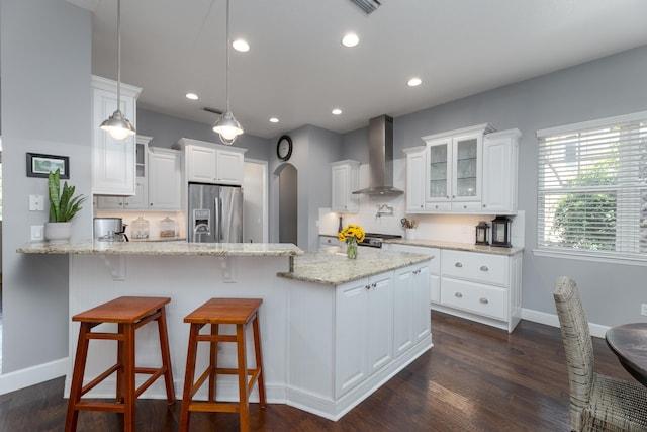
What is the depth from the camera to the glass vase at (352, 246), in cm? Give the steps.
Edges: (352, 236), (352, 259)
Real size parallel to the image plane ≈ 20.6 cm
Apparent size = 259 − 236 = 23 px
Focal length ≈ 280 px
Depth = focal length × real size / apparent size = 280 × 20.6 / 23 = 250.8 cm
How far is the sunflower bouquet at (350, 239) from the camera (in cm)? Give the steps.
Edges: (352, 223), (352, 259)
Real size parallel to the image plane ≈ 32.6 cm
Apparent size = 259 − 223 = 36 px
Depth = focal length × real size / apparent size = 280 × 32.6 / 36 = 253.6 cm
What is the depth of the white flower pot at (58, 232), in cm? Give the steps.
Edges: (44, 231), (71, 231)
Real size parallel to the image plane ≈ 20.3 cm
Apparent size = 71 − 44 = 27 px
Depth = focal length × real size / apparent size = 280 × 20.3 / 27 = 210.5 cm
